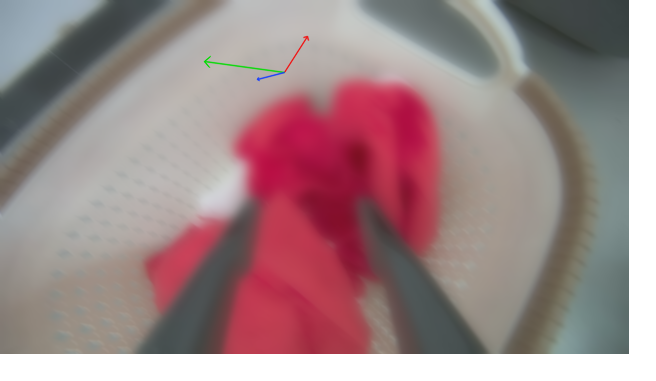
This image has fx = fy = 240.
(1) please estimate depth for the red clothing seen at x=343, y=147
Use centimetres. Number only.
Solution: 14.4
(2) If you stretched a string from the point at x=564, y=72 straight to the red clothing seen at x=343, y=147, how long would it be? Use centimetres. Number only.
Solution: 34.8
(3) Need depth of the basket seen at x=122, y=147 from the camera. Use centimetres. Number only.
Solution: 15.1
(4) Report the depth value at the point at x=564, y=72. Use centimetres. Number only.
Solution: 28.7
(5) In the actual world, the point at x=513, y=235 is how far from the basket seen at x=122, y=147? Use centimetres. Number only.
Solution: 23.5
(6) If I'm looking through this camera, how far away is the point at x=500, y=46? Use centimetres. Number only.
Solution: 11.2
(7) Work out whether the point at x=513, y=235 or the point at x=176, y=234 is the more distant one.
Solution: point at x=176, y=234
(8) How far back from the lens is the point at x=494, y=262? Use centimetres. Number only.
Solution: 12.8
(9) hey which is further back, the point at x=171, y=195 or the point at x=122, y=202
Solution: point at x=171, y=195
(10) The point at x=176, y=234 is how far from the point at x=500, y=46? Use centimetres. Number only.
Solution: 28.5
